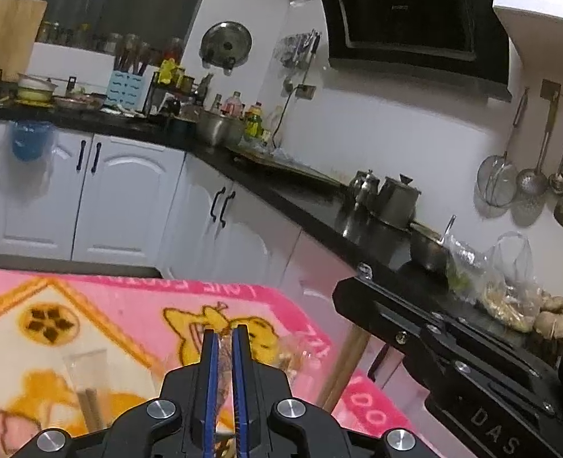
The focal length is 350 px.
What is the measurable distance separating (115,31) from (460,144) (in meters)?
1.774

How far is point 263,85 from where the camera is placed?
204.0 centimetres

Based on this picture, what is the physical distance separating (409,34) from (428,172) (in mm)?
525

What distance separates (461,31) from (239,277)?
1110 millimetres

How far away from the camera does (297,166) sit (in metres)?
1.402

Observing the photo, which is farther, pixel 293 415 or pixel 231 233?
pixel 231 233

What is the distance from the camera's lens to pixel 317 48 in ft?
5.729

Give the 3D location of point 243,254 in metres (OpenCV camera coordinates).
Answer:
(-0.112, 0.077, 1.045)

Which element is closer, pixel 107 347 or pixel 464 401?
pixel 464 401

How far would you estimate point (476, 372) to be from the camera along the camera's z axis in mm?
100

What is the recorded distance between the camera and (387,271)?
62.4cm

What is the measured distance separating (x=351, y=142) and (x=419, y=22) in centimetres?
62.0

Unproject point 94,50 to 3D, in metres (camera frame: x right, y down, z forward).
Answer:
(-0.951, -0.992, 1.520)

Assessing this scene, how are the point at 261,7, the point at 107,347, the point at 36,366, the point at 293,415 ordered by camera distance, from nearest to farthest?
the point at 293,415 < the point at 36,366 < the point at 107,347 < the point at 261,7

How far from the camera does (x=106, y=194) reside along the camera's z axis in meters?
1.332

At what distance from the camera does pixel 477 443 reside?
3.06 inches

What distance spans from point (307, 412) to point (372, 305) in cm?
8.0

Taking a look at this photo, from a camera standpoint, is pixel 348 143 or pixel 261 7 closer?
pixel 348 143

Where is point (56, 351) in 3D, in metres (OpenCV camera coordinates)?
(-0.275, 0.150, 0.349)

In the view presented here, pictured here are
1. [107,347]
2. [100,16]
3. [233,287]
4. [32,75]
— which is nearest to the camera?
[107,347]

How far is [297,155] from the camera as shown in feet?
5.768

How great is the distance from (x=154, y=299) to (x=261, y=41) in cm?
190.6

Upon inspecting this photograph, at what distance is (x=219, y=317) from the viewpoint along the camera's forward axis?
0.582 meters
